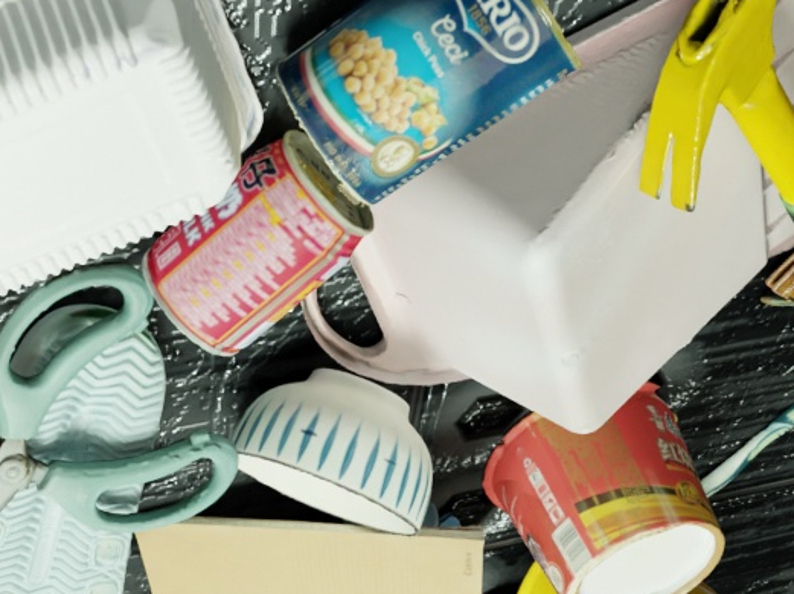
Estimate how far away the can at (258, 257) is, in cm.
65.4
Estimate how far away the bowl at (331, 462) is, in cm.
77.8
